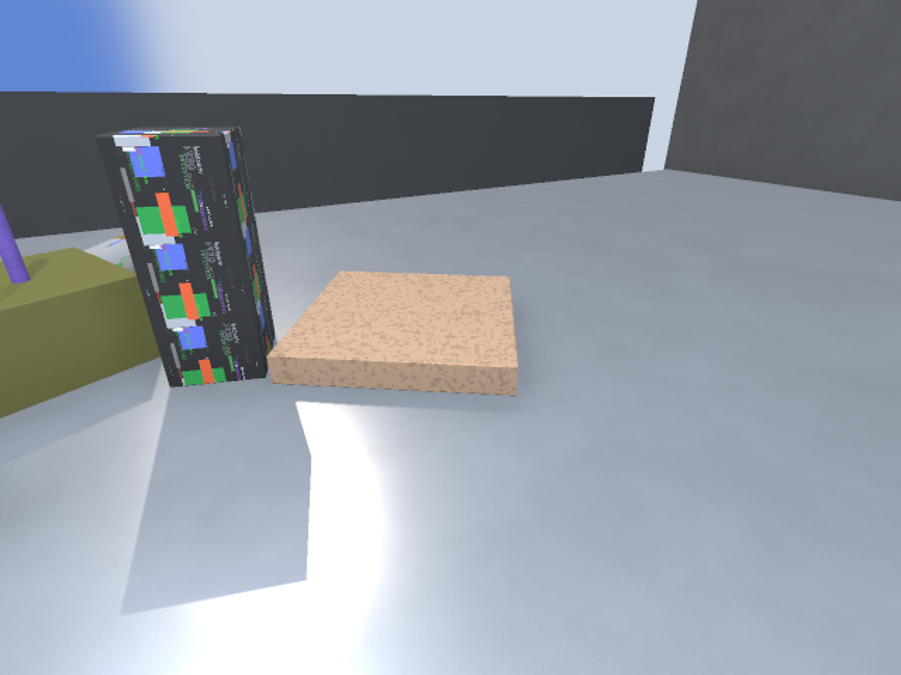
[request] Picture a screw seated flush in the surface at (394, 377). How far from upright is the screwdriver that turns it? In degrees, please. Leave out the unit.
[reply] 90
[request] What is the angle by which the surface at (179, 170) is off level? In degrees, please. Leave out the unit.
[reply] 90
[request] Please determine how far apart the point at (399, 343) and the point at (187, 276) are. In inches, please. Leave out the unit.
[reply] 5.1
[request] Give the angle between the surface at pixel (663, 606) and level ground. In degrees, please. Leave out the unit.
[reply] 0
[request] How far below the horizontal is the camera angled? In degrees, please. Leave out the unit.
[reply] 27
